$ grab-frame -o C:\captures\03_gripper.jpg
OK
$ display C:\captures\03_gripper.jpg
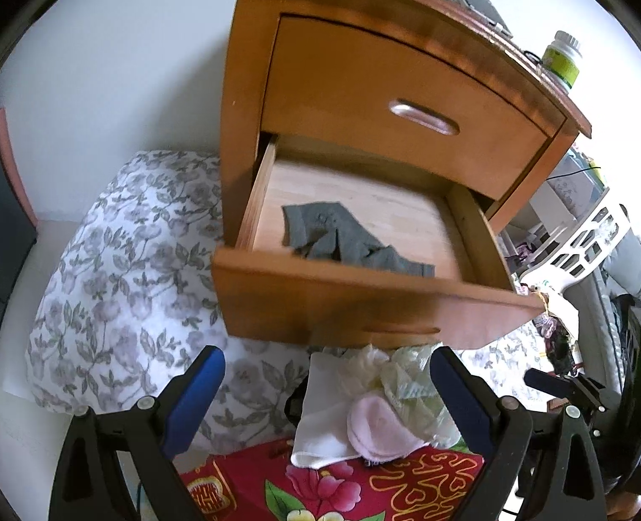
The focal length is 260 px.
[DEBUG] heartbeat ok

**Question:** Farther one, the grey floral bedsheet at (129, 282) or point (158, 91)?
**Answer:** point (158, 91)

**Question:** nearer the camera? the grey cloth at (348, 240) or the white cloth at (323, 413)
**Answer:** the white cloth

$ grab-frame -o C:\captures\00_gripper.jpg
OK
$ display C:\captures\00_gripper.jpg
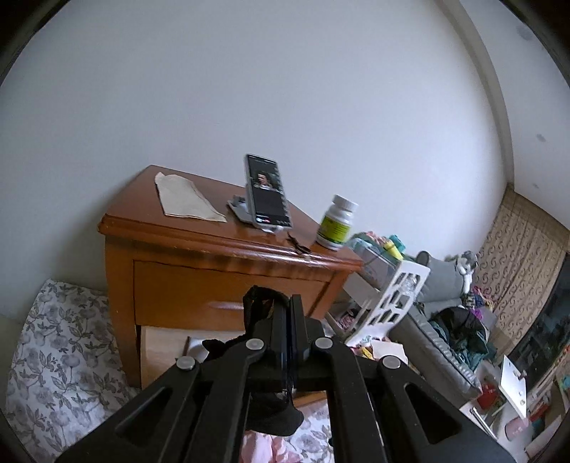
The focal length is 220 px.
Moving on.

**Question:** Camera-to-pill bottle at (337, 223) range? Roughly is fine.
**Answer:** roughly 0.38 metres

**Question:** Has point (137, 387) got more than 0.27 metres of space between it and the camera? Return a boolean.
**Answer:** true

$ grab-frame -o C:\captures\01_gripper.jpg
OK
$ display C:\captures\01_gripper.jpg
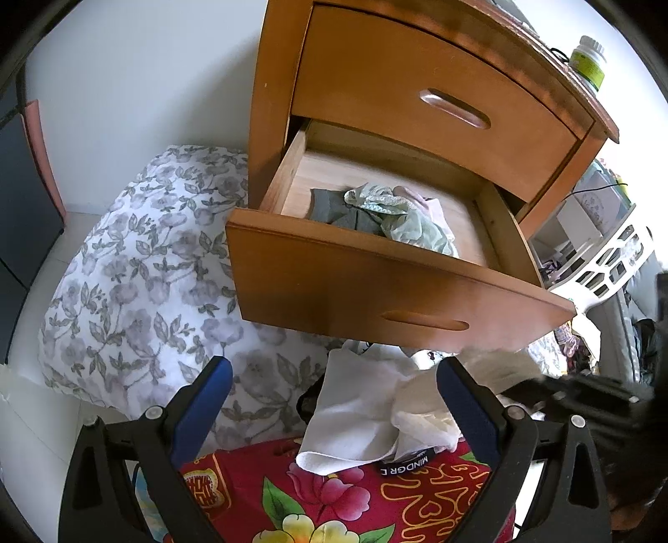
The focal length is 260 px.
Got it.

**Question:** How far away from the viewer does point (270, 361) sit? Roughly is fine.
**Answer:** roughly 0.36 metres

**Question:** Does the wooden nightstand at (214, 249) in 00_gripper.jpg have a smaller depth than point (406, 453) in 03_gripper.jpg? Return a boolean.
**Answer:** false

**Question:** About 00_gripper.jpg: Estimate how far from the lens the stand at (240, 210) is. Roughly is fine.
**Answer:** roughly 0.39 metres

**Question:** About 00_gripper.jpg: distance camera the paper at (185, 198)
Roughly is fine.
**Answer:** roughly 0.35 metres

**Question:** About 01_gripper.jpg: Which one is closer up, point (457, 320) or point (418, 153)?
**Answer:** point (457, 320)

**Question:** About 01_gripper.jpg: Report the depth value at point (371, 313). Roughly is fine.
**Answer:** roughly 0.23 metres

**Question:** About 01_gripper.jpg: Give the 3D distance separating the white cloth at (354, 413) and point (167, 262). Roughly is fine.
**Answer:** roughly 0.41 metres

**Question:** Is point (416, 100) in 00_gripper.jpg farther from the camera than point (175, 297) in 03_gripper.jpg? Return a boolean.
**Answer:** true

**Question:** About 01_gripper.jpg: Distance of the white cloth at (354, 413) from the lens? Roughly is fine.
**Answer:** roughly 0.22 metres

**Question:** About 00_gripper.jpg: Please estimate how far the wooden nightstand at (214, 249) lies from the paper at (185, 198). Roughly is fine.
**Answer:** roughly 0.15 metres

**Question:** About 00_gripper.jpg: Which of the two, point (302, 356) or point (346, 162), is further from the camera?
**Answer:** point (346, 162)

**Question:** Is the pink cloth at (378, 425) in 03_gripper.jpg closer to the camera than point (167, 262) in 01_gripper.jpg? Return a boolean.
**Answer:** true

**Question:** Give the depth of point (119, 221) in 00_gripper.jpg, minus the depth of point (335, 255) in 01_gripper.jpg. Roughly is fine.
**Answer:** 0.04 metres

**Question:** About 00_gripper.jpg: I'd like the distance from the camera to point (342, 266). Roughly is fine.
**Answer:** roughly 0.39 metres

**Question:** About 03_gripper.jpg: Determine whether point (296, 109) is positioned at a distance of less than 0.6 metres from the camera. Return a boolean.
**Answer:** true

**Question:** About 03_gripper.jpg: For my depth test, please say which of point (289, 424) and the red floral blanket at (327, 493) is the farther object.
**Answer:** point (289, 424)

